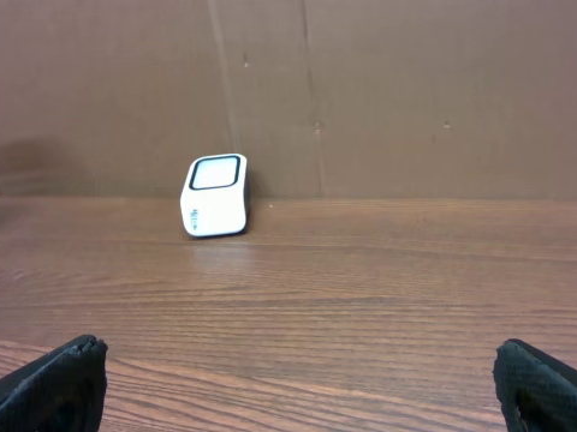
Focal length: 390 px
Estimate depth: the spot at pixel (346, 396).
0.297 m
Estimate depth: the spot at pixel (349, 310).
0.388 m
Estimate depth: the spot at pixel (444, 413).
0.273 m
